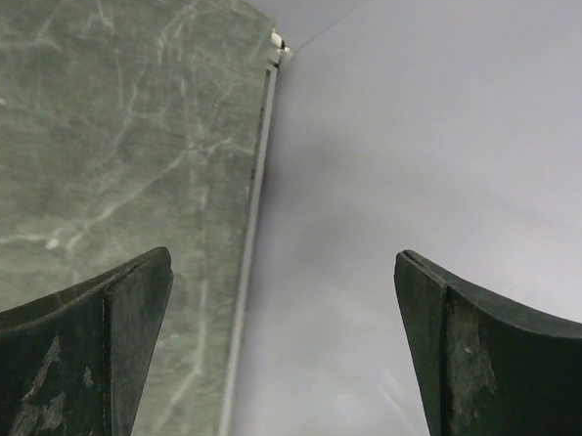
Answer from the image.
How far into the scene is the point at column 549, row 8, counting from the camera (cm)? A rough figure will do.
30 cm
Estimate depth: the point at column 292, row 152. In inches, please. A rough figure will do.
21 in
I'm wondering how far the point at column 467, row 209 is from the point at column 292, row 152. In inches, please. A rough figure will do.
11 in
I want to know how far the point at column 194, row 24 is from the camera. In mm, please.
479 mm
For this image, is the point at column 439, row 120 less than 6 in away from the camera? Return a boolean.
false
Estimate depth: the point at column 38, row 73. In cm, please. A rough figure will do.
36 cm
